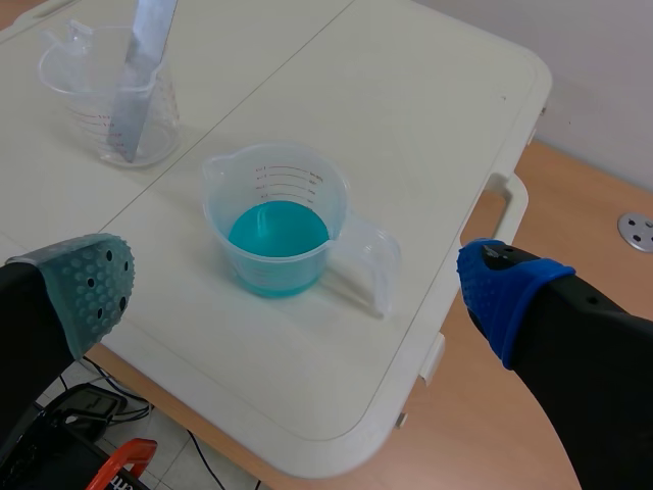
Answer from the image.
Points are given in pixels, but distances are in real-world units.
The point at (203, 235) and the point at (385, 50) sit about 31.6cm from each other.
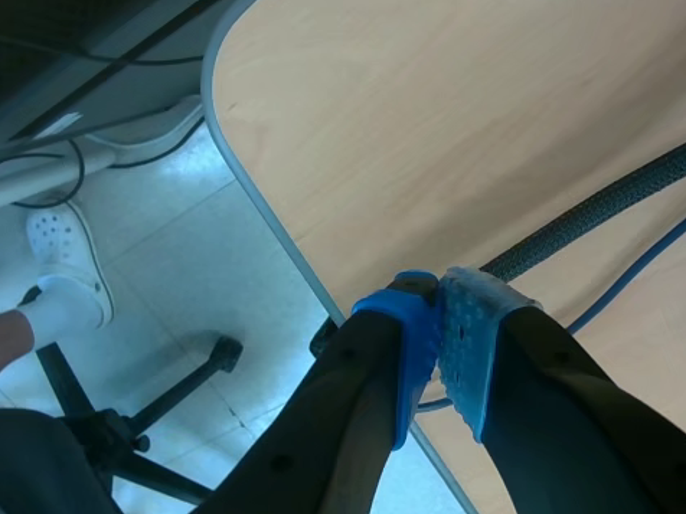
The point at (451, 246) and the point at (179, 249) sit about 96.3cm from each other.
